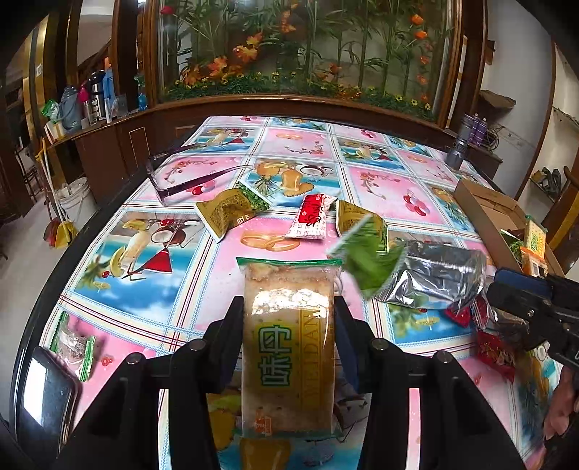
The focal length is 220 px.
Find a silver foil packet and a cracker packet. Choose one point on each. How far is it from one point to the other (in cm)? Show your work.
Silver foil packet: at (437, 276), depth ≈ 14.4 cm
Cracker packet: at (232, 208), depth ≈ 20.6 cm
Offset across the image ≈ 18.0 cm
Depth offset = 20.6 - 14.4 = 6.2 cm
Straight-line distance = sqrt(offset across the image^2 + depth offset^2) = sqrt(18.0^2 + 6.2^2) = 19.0 cm
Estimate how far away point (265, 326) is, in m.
0.104
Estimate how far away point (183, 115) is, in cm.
100.5
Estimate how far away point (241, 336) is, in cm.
10.1
